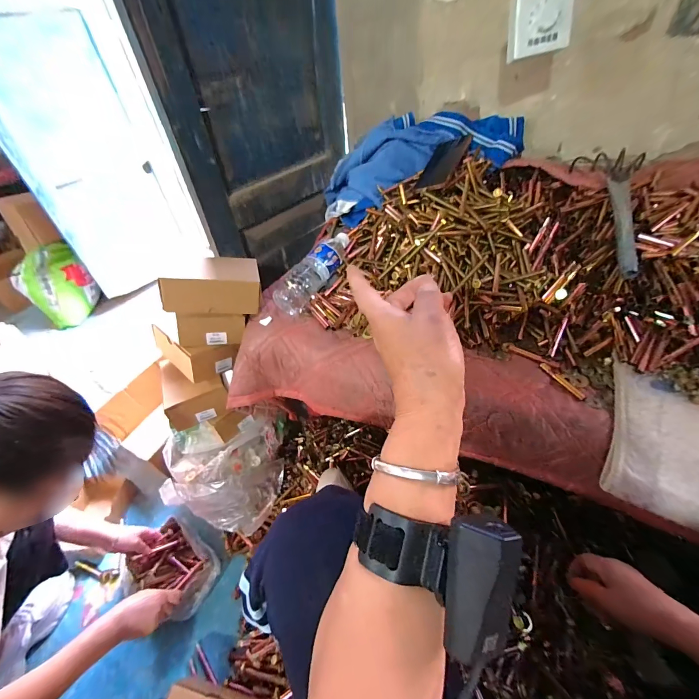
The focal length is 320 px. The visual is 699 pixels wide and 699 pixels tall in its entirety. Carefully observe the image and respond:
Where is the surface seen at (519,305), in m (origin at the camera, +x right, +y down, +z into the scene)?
(0.296, -0.076, 0.559)

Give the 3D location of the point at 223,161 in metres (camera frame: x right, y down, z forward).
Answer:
(-0.285, -0.426, 0.727)

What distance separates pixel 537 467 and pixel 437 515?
15.07 inches

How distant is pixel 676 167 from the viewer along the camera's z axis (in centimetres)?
56.4

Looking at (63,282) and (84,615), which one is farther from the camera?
(63,282)

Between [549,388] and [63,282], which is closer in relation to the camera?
[549,388]

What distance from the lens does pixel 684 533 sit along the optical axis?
39.1cm

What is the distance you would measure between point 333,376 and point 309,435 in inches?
13.01

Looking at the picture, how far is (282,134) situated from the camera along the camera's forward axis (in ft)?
2.66

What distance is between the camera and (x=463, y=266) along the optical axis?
63.2 centimetres

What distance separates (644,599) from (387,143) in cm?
85.5

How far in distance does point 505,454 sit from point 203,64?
901 mm

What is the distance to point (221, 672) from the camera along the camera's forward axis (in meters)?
0.65

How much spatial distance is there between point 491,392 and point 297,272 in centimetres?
45.3

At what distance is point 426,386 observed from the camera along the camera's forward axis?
20.6 cm

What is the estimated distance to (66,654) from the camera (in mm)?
503

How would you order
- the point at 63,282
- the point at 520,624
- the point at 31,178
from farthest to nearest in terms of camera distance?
the point at 63,282 > the point at 31,178 > the point at 520,624

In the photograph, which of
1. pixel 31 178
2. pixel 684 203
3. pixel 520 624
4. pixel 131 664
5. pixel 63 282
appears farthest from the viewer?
pixel 63 282

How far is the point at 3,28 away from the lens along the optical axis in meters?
0.93

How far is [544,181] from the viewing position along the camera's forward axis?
0.66 metres

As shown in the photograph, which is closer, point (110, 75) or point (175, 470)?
point (175, 470)

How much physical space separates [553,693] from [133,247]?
1.84 m

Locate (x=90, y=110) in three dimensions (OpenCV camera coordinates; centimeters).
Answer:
(-92.7, -85.3, 115.0)
